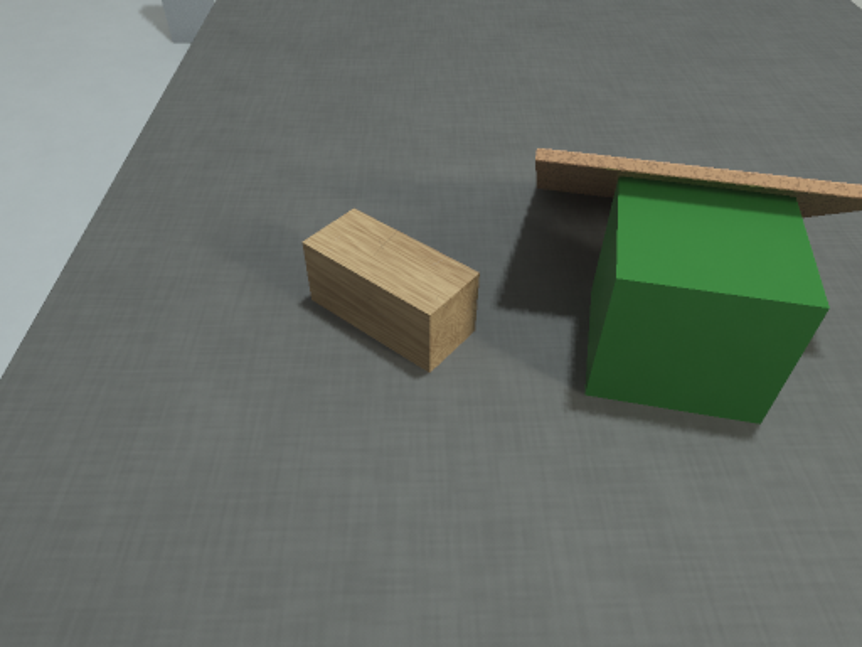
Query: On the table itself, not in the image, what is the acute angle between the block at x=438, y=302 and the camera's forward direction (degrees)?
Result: 51°
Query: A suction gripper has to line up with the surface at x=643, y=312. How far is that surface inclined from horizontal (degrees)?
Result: 90°
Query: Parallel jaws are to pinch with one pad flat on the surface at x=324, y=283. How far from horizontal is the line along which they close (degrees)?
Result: 0°
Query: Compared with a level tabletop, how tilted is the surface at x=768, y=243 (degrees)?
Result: 0°
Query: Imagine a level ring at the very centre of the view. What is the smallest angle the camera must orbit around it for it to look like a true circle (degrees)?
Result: 45°
